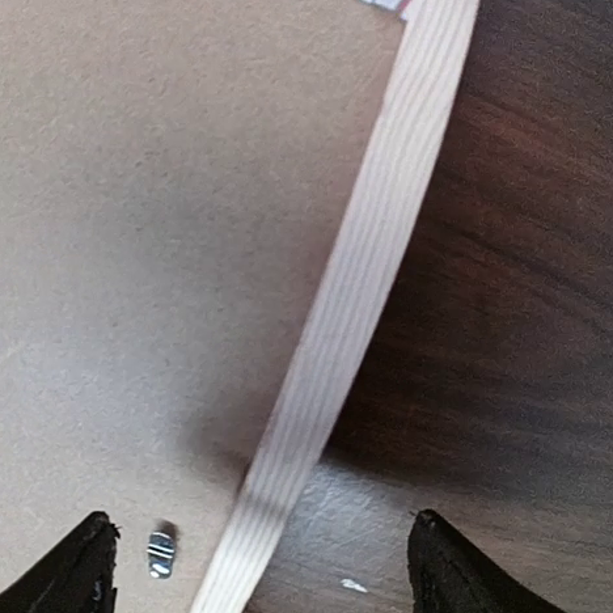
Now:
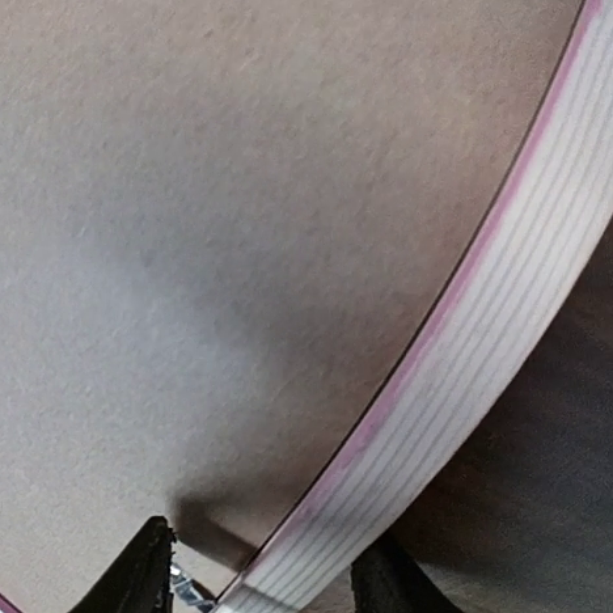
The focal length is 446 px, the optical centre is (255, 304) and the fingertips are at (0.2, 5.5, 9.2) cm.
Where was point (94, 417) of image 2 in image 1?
[86, 446]
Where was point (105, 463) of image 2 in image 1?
[98, 483]
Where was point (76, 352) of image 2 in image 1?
[69, 397]
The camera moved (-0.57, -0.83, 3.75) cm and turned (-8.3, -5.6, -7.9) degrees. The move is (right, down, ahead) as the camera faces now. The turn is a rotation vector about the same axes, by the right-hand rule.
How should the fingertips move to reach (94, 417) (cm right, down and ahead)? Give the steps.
Match in image 1: (86, 446)
Lens distortion: too large to triangulate
Depth ~ 9.8 cm
Right of the camera ~ -3.8 cm
Down from the camera ~ 2.7 cm
Offset = (right, down, depth) - fingertips = (-3.8, 2.7, 9.8) - (0.2, 5.5, 9.2) = (-4.0, -2.8, 0.6) cm
Between the fingers? no
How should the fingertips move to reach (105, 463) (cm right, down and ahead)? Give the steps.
Match in image 1: (98, 483)
Lens distortion: too large to triangulate
Depth ~ 10.2 cm
Right of the camera ~ -3.7 cm
Down from the camera ~ 4.0 cm
Offset = (right, down, depth) - fingertips = (-3.7, 4.0, 10.2) - (0.2, 5.5, 9.2) = (-3.9, -1.5, 1.0) cm
Between the fingers? maybe
